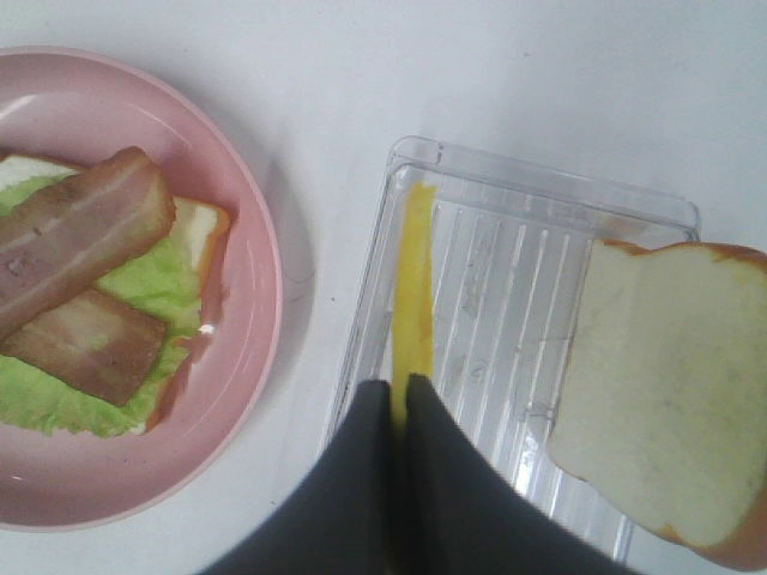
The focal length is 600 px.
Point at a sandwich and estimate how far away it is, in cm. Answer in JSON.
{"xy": [108, 252], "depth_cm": 25.6}
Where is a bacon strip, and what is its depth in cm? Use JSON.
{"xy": [80, 227], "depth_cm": 25.6}
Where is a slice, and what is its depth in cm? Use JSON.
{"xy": [662, 425], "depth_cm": 20.7}
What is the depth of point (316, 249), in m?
0.296
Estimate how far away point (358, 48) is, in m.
0.294
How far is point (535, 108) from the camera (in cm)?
29.7
